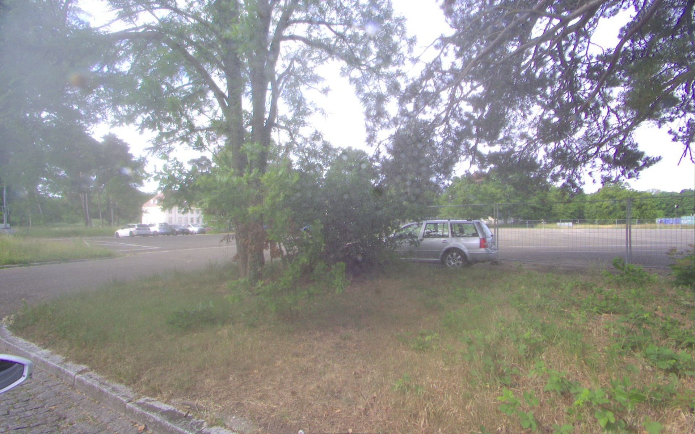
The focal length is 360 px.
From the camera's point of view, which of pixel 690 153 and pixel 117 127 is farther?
pixel 690 153

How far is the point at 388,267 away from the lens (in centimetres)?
779

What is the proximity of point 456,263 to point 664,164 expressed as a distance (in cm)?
670

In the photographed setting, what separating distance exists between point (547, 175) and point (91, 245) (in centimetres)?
1872

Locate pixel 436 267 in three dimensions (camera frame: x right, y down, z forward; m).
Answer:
(2.36, 1.11, 9.45)

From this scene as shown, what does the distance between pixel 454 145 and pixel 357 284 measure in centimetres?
399

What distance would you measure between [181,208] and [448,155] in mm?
6108

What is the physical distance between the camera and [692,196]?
29.5ft

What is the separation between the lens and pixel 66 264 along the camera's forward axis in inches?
507

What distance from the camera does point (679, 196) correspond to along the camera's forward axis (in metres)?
9.11

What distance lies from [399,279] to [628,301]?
154 inches

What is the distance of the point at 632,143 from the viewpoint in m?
9.54

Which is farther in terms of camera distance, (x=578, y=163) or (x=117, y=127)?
(x=578, y=163)

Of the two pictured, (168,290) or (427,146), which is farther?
(427,146)

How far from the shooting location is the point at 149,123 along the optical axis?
3745mm

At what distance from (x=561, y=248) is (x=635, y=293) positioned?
14.6 m

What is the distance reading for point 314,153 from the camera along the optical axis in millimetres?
9587

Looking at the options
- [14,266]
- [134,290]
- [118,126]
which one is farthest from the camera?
[14,266]

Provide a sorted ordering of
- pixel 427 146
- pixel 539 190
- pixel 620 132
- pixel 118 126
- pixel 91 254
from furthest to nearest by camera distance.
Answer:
pixel 91 254 > pixel 539 190 > pixel 620 132 > pixel 427 146 > pixel 118 126

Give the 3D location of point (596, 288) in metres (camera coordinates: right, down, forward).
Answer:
(4.31, 1.08, 6.16)

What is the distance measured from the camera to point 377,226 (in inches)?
311

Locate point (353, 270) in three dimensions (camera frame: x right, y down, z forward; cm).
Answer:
(14, 107, 845)

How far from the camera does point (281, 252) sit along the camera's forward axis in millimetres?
4403
